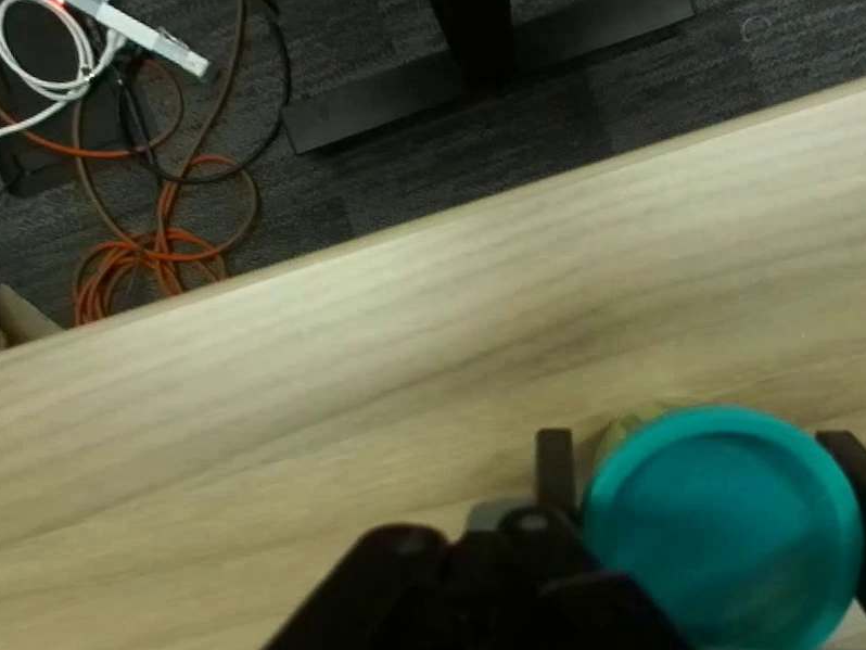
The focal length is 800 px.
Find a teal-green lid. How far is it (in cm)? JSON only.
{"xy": [718, 511], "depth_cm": 14.5}
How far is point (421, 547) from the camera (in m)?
0.115
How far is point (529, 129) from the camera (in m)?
1.230
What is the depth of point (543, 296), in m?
0.188
